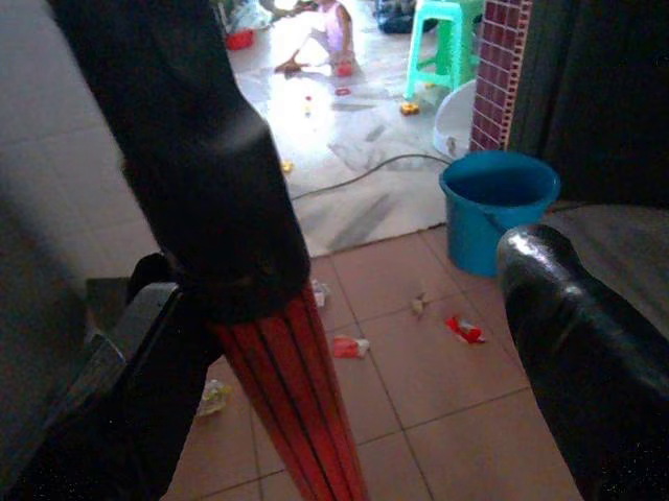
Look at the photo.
Find the depth of the point at (548, 24). 39.7 inches
Report the point-to-point distance between the point at (548, 24) and the point at (370, 310). 31.6 inches
Can you tell how far the point at (370, 310) is from the camera? 41.2 inches
Measure the point at (42, 247) to the point at (518, 58), straight line. 47.5 inches
